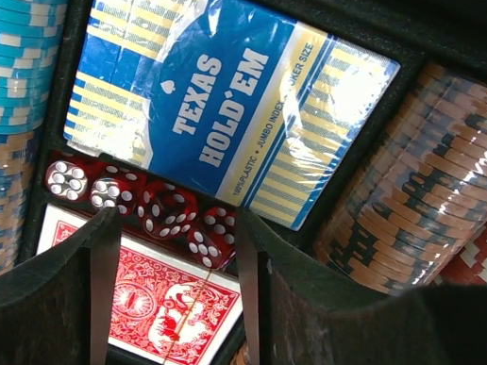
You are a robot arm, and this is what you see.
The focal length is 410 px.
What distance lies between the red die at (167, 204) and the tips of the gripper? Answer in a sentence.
The red die at (167, 204) sits 0.7 centimetres from the gripper's fingertips.
